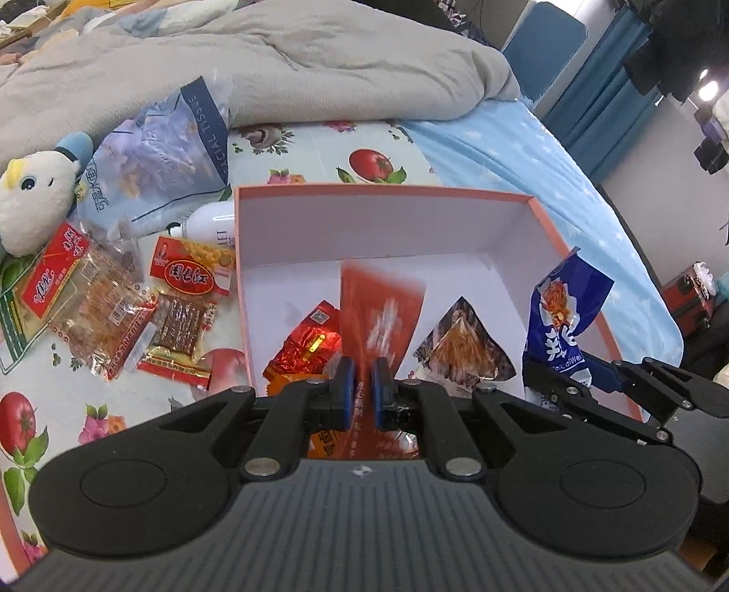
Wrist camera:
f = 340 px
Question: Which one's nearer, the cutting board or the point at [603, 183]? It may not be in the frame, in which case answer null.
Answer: null

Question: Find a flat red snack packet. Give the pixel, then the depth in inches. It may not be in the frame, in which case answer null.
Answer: [383, 313], 6.8 inches

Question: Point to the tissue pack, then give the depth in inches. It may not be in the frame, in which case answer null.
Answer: [163, 155], 11.7 inches

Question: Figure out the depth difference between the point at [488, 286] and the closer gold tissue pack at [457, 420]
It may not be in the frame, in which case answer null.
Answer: null

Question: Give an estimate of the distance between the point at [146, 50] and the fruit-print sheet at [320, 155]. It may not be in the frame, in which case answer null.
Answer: The point at [146, 50] and the fruit-print sheet at [320, 155] sit about 17.0 inches from each other.

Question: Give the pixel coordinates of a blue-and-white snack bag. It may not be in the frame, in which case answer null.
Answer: [565, 309]

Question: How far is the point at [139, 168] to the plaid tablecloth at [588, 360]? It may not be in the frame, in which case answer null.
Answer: null

